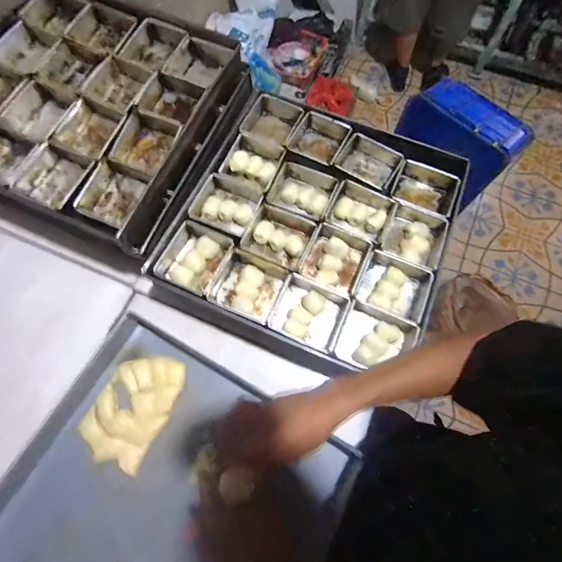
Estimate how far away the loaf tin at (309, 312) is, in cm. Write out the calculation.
Endpoints: (277, 300), (336, 328)
Real size: about 10.8 cm
Size in the image = sqrt((336 - 277)^2 + (328 - 300)^2) = 65 px
Focal length: about 310 px
Depth = focal length * real size / size in the image = 310 * 10.8 / 65 = 51.5 cm
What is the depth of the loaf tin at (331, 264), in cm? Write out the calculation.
Endpoints: (348, 232), (321, 286)
Real size: about 10.6 cm
Size in the image = sqrt((348 - 321)^2 + (286 - 232)^2) = 60 px
Depth = focal length * real size / size in the image = 310 * 10.6 / 60 = 54.8 cm
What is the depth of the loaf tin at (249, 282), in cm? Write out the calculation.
Endpoints: (220, 272), (276, 300)
Real size: about 10.6 cm
Size in the image = sqrt((276 - 220)^2 + (300 - 272)^2) = 63 px
Depth = focal length * real size / size in the image = 310 * 10.6 / 63 = 52.2 cm
